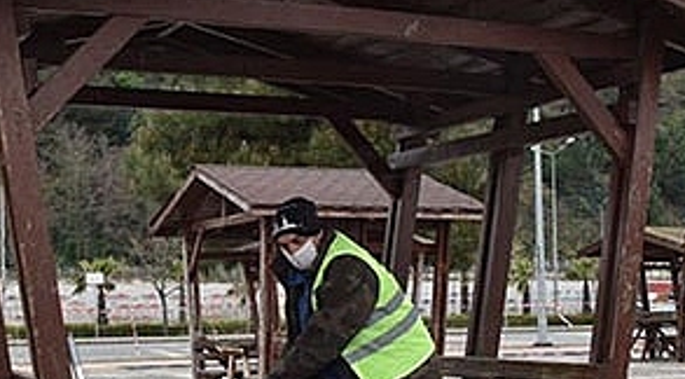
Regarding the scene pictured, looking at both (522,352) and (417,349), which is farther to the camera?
(522,352)

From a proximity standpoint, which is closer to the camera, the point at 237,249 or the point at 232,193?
the point at 232,193

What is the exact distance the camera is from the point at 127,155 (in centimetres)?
4249

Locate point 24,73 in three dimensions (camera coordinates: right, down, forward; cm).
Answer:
(-121, -44, 532)

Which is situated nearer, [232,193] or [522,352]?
[232,193]

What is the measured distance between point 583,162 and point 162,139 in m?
42.5

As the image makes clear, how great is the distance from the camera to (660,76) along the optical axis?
636cm

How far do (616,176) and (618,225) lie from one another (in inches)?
8.7

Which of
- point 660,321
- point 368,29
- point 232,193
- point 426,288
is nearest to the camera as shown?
point 368,29

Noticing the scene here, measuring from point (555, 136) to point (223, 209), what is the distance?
46.2 ft

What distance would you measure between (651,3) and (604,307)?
134 centimetres

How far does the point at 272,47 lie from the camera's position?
7.54 metres

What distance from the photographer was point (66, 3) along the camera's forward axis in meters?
5.15

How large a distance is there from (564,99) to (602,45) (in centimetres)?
28

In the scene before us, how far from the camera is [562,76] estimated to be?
20.0 ft

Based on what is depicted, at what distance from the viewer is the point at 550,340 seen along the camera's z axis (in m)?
35.8

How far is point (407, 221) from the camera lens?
7.69 metres

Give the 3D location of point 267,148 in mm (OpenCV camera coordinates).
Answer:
(-1704, -928, 32032)

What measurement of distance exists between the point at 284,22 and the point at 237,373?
16.2m

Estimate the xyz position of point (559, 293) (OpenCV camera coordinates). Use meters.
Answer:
(8.58, 4.12, 55.91)

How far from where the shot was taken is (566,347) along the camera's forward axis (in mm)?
32605

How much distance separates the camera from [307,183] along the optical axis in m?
20.1

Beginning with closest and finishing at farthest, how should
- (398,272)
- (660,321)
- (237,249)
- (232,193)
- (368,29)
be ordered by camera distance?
1. (368,29)
2. (398,272)
3. (232,193)
4. (237,249)
5. (660,321)
